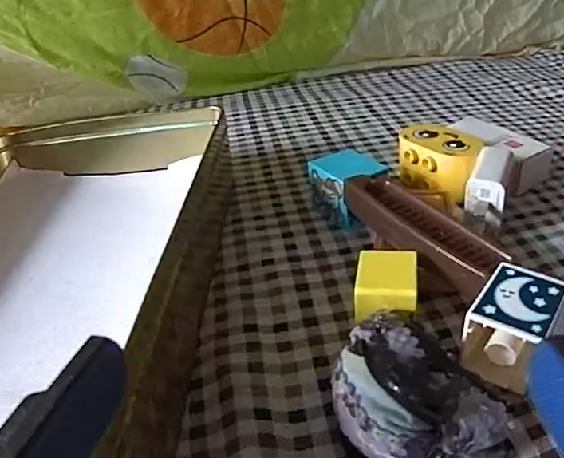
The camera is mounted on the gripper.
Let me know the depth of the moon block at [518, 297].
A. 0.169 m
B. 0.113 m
A
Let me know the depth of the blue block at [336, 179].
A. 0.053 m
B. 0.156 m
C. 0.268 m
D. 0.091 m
C
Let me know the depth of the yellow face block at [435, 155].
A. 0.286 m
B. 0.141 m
A
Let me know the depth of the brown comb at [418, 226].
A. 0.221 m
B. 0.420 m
A
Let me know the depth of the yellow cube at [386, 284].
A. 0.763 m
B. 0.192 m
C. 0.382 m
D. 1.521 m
B
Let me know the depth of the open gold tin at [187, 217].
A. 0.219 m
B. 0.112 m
A
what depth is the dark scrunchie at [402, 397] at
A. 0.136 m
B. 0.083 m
A
